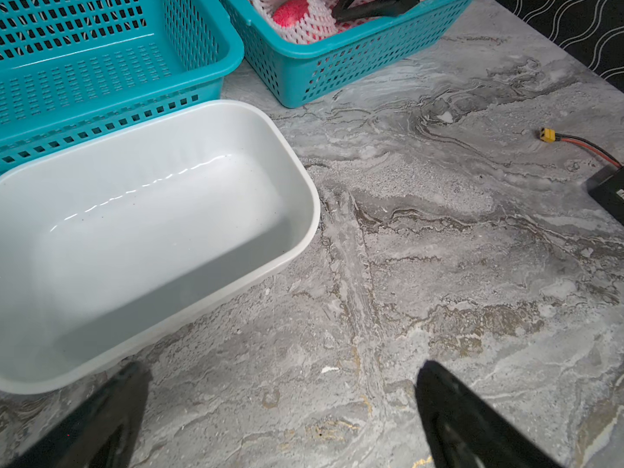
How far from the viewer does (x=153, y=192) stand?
0.912 ft

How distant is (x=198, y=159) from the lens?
29.0 cm

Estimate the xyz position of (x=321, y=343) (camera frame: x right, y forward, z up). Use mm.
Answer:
(7, 254, -86)

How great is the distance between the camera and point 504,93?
43.1 centimetres

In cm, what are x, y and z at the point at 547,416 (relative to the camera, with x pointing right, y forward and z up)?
(18.8, 26.3, -13.7)

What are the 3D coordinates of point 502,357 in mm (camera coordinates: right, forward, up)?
(164, 277, -99)

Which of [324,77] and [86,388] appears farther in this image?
[324,77]

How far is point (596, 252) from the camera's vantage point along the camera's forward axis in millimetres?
339

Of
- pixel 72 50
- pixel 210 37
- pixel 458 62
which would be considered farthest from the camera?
pixel 458 62

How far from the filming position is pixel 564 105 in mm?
437

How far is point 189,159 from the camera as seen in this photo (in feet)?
0.934

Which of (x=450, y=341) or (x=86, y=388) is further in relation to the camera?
(x=450, y=341)

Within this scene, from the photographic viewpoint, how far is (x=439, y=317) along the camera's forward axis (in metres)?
0.281

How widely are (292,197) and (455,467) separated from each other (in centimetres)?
22.1

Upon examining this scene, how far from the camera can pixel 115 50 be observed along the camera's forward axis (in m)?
0.349

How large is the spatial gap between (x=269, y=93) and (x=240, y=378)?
0.306m

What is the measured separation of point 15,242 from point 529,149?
55.8cm

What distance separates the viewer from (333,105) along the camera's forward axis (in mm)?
371

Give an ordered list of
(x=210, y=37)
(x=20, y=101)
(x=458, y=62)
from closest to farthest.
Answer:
1. (x=210, y=37)
2. (x=20, y=101)
3. (x=458, y=62)

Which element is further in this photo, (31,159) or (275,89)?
(275,89)

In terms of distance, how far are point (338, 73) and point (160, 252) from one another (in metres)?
0.278

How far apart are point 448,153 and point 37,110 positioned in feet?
1.586

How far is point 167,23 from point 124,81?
0.091 m
